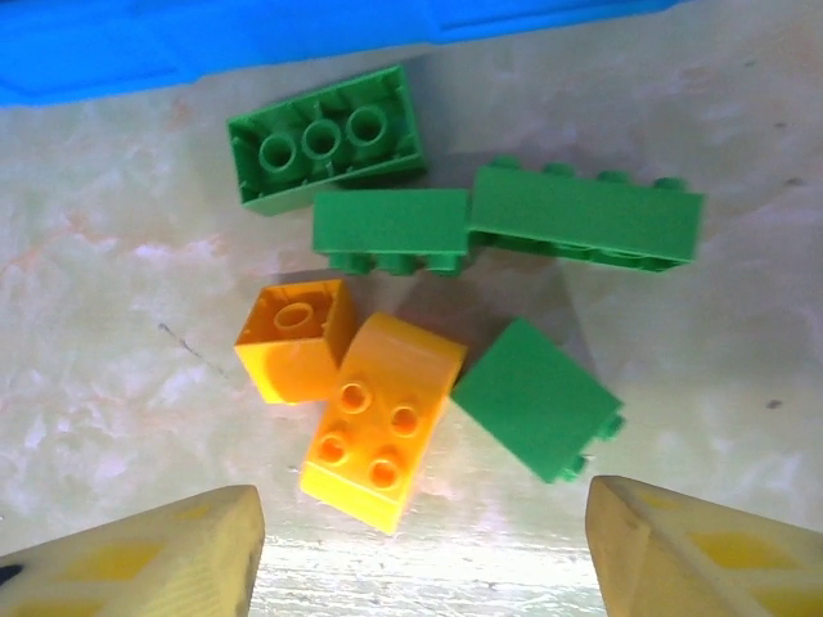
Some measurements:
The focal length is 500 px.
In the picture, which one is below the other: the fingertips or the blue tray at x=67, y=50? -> The fingertips.
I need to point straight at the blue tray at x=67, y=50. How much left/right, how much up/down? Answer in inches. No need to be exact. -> 4 inches to the left, then 3 inches up.
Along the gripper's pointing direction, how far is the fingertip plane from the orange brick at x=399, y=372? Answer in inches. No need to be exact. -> 2 inches.
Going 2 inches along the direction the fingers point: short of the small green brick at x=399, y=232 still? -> Yes.
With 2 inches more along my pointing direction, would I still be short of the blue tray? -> Yes.
